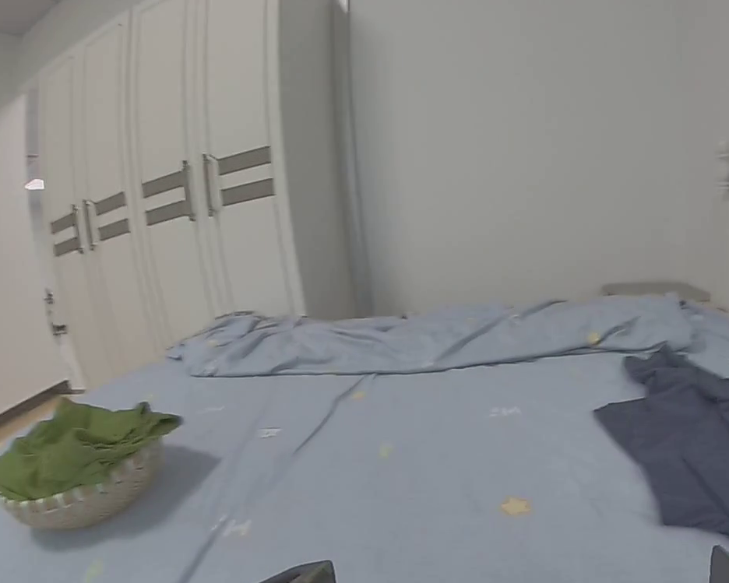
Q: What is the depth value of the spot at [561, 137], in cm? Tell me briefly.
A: About 165 cm.
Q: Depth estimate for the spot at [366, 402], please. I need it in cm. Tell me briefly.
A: Estimated at 75 cm.
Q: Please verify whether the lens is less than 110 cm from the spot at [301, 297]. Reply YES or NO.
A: NO.
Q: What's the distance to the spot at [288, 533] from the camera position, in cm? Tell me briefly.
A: That's 41 cm.
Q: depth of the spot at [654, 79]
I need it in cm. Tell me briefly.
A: I'd estimate 144 cm.
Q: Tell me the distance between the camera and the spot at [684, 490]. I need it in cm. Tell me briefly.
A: The depth is 29 cm.
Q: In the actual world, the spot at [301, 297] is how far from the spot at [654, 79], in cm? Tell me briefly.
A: approx 182 cm
